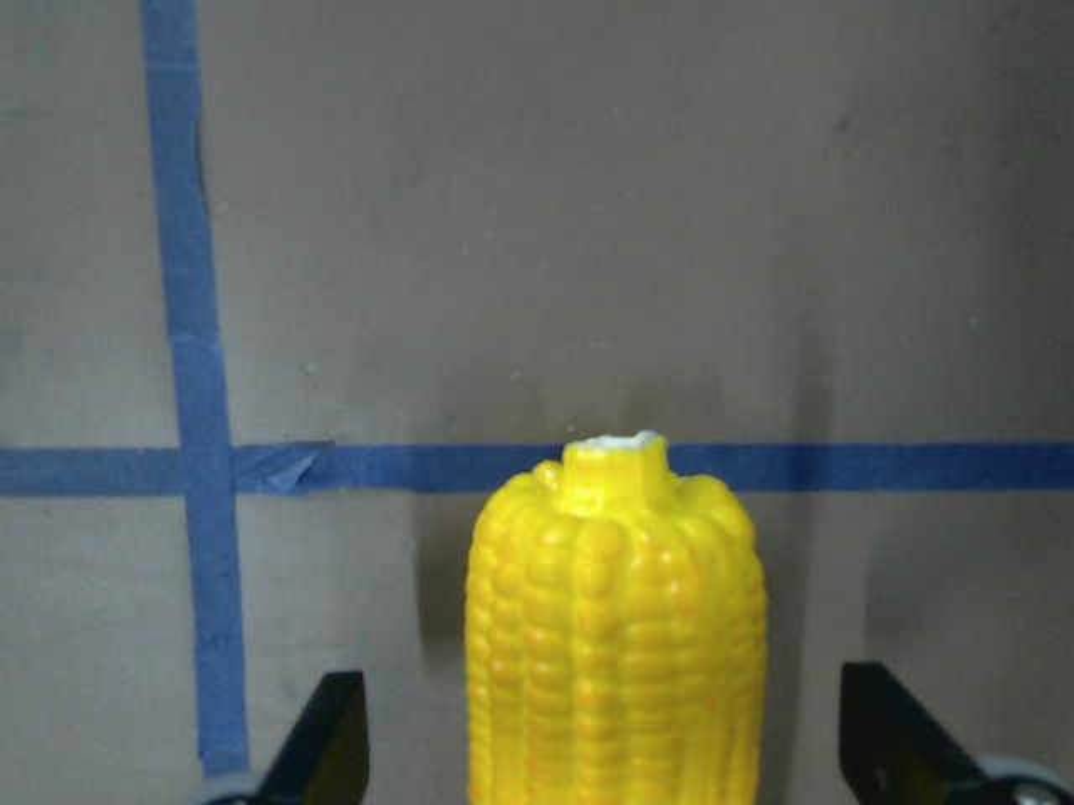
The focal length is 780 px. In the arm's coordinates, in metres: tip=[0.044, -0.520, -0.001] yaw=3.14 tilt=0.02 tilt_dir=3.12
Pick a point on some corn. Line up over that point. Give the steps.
Corn: pixel (616, 638)
Going straight down, the gripper lands at: (598, 685)
Error right in the picture ≈ -0.001 m
Error up in the picture ≈ 0.027 m
Picture right, in the arm's axes = (cos(yaw), sin(yaw)) = (cos(3.14), sin(3.14)) = (-1.000, 0.002)
Picture up, in the arm's axes = (-sin(yaw), cos(yaw)) = (-0.002, -1.000)
Move = error right · picture right + error up · picture up = -0.001 · (-1.000, 0.002) + 0.027 · (-0.002, -1.000) = (0.001, -0.027) m
Target = tip + move = (0.044, -0.520) + (0.001, -0.027) = (0.045, -0.547) m
Length of the move = √(0.001² + (-0.027)²) = 0.027 m
Already lined up (within 0.02 m)? 0.027 ≥ 0.02, so no
